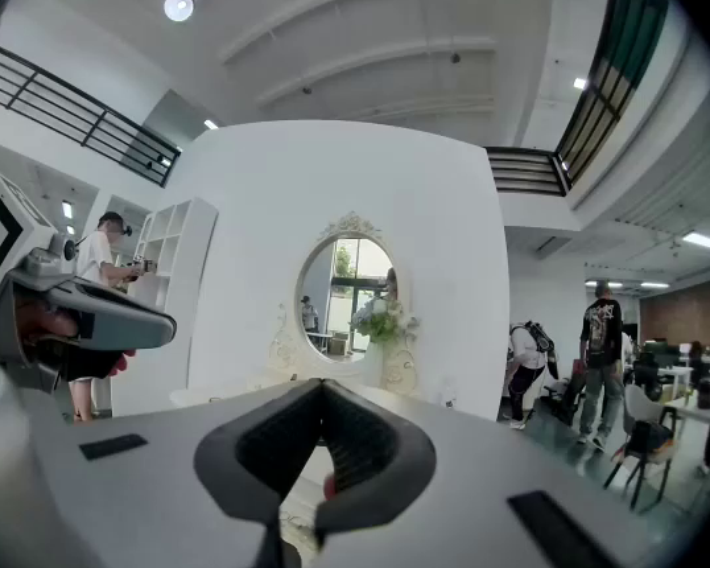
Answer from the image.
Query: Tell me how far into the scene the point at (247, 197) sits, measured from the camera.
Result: 49.9 inches
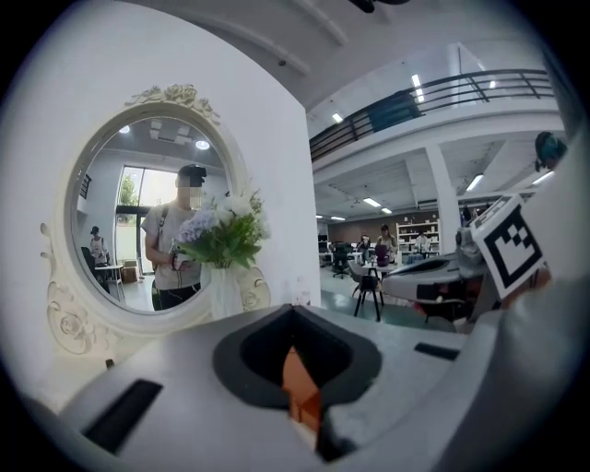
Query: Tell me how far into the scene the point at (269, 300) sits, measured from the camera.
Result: 17.5 inches
